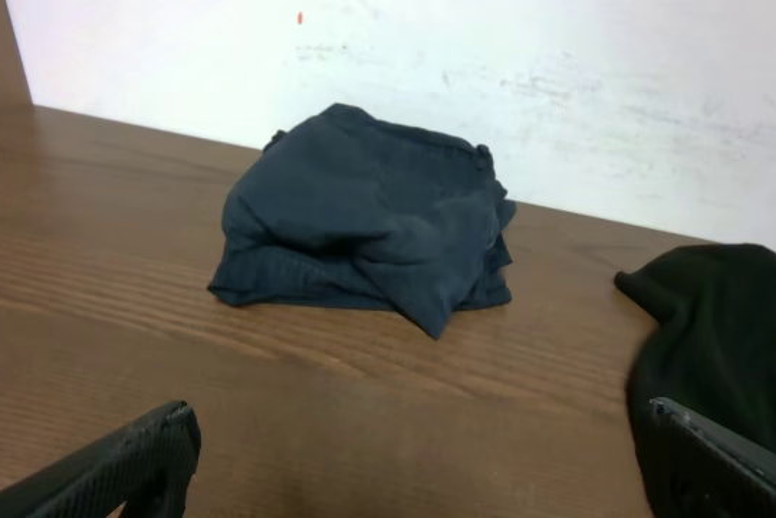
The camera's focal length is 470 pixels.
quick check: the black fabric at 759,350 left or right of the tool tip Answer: Hmm, right.
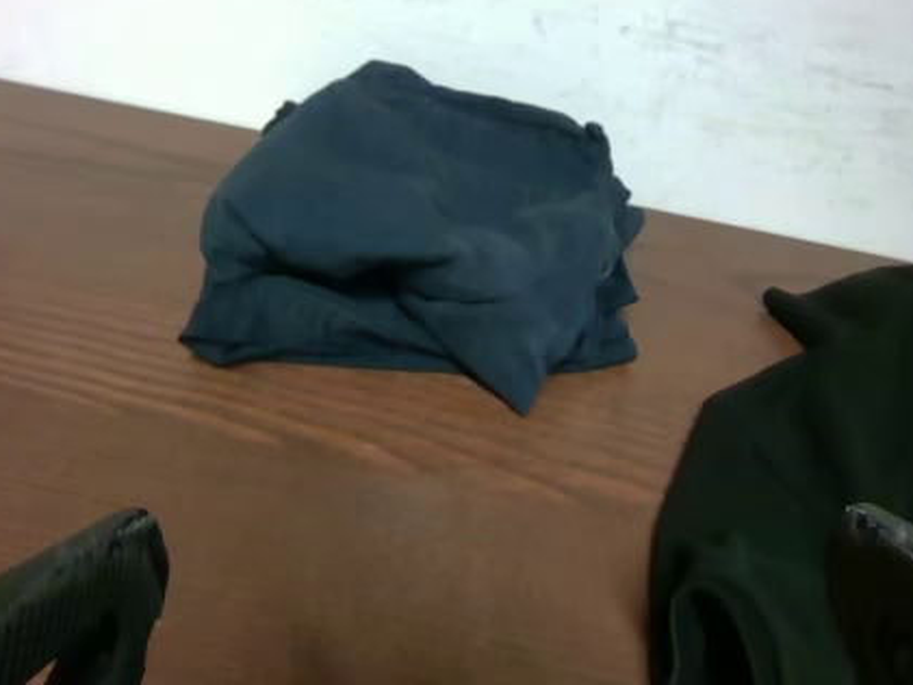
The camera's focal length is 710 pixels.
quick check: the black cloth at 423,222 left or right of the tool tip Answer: Hmm, left.
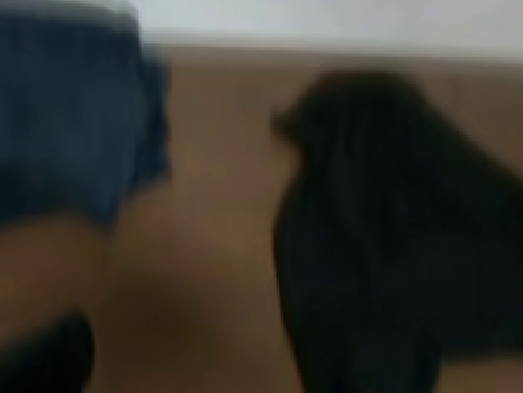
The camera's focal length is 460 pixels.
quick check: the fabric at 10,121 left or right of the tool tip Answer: Hmm, left.
